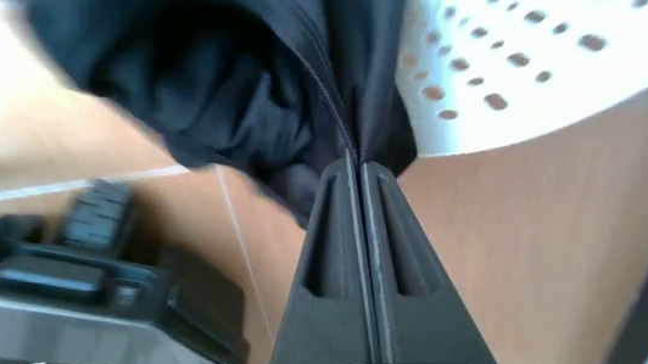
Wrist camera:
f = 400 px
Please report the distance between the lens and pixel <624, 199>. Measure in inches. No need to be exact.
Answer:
30 inches
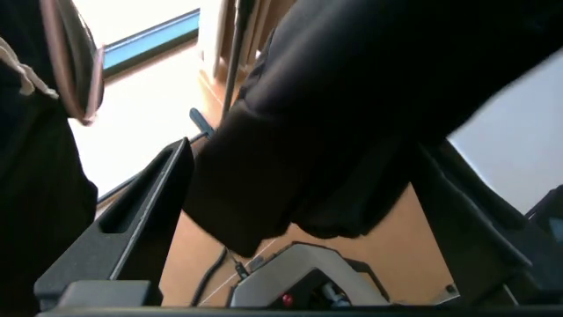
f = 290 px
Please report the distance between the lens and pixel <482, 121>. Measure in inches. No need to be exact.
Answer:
51 inches
